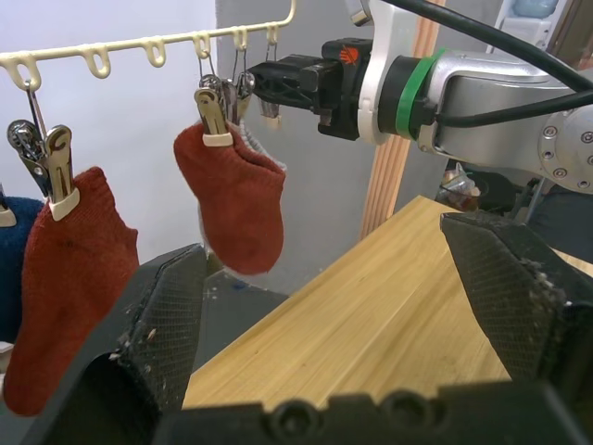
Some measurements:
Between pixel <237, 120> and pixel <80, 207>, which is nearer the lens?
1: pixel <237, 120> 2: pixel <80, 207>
2
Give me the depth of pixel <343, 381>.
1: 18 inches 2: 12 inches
2
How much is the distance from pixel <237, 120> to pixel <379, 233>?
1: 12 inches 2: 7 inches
1
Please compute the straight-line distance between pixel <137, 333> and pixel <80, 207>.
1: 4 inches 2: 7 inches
2
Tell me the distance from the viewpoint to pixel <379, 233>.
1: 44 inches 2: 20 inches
2
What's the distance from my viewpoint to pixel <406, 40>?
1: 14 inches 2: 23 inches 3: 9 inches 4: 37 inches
3
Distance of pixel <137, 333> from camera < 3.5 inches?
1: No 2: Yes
2
